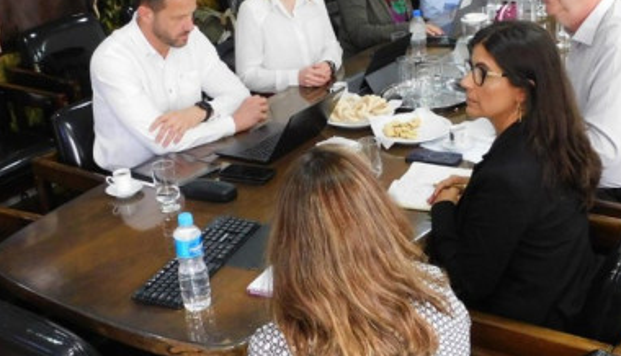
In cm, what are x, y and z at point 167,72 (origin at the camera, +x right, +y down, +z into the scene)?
(-51, -38, 322)

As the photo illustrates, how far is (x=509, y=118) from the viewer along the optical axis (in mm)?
2145

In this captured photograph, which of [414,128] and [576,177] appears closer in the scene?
[576,177]

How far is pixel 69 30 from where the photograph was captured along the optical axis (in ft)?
15.1

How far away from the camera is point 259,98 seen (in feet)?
10.3

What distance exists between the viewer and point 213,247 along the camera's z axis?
88.3 inches

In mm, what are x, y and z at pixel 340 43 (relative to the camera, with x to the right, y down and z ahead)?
(153, -681, 4469)

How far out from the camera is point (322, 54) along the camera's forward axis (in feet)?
13.0

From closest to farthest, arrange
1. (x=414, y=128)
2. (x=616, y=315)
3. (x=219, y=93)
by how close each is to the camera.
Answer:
(x=616, y=315), (x=414, y=128), (x=219, y=93)

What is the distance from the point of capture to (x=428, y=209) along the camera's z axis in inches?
93.2

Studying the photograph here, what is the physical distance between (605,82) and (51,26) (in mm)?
2987

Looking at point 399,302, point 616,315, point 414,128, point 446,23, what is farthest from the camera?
point 446,23

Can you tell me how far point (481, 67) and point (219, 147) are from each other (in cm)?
108

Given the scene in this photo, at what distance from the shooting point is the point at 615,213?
251 centimetres

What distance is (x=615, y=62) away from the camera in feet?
8.42

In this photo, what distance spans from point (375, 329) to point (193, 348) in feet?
1.75

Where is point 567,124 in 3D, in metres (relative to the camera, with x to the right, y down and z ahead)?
(0.60, -0.12, 2.04)

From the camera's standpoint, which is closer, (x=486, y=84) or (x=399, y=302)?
(x=399, y=302)

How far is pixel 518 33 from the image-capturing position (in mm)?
2085

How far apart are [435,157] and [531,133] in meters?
0.65

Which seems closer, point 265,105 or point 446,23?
point 265,105

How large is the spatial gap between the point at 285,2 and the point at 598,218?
1.89 metres

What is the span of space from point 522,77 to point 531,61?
0.15 feet
